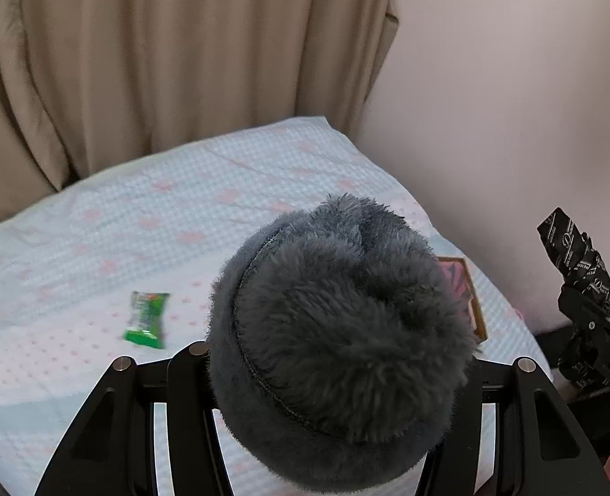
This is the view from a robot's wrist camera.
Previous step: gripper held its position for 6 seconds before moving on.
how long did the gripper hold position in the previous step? It held position for 6 seconds.
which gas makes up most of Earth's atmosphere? Nitrogen
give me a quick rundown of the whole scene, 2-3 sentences A fuzzy grey item is right in front of the camera, between the black gripper fingers. Behind it is a light patterned sheet with a small green packet on it, and something in crinkled black wrapping with print sits off to the right. Beige-brown curtains and a pale wall fill the background.
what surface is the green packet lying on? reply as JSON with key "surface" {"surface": "bed"}
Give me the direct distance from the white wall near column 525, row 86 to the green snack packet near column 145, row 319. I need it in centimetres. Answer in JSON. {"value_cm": 88.1}
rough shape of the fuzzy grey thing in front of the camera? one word Round
